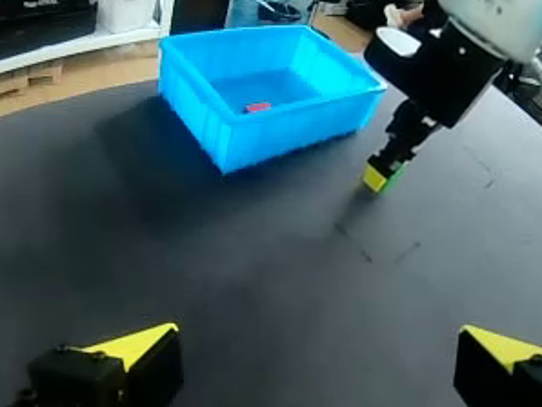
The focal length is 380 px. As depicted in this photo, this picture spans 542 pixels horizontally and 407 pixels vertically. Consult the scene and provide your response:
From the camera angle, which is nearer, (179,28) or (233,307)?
(233,307)

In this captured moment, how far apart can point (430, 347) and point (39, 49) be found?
5.972ft

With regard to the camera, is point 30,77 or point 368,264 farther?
point 30,77

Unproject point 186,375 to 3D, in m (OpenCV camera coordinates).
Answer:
(-0.060, 0.117, 0.240)

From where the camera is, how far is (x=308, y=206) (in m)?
0.371

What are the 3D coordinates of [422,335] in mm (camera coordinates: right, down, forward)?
(128, 115, 297)

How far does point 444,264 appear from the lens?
14.11 inches

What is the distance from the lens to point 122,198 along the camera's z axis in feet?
1.074

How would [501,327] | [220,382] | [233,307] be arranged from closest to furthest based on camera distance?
[220,382], [233,307], [501,327]

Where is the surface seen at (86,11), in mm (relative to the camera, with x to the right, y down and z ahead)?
(-887, -870, 1474)

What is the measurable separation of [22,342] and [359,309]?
0.875 feet

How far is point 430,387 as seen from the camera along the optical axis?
264mm

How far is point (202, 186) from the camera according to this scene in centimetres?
35.9

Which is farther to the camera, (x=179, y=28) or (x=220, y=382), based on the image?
(x=179, y=28)

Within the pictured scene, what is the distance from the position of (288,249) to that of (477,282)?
0.666ft

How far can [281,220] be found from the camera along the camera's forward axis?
0.352 m

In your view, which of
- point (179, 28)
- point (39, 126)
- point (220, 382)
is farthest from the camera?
point (179, 28)

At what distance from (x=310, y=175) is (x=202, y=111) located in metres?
0.130

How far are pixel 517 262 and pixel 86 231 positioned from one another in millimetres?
458

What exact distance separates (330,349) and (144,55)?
1870mm

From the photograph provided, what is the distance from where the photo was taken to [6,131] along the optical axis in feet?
1.128

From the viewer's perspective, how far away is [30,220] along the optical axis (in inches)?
11.28

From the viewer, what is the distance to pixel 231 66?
1.558ft
